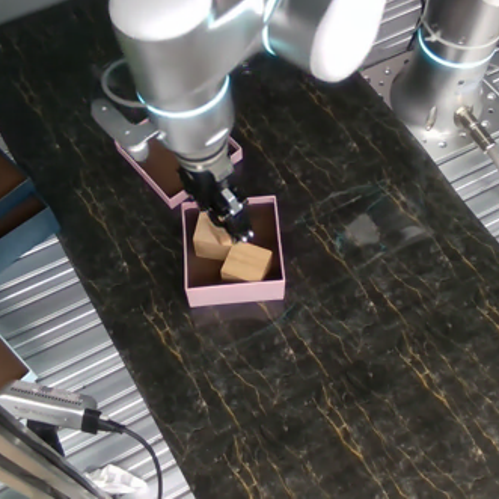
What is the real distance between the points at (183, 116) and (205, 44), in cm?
10.4
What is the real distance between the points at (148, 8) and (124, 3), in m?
0.022
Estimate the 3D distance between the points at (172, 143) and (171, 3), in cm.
20.3
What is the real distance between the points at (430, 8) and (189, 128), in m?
0.490
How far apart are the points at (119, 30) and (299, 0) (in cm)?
17.1
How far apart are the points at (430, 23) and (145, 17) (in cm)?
57.8
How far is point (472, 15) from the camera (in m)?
0.990
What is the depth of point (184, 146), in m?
0.779
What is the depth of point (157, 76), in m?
0.676
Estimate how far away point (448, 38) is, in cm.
104.2
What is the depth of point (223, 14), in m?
0.655
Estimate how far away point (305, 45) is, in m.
0.671
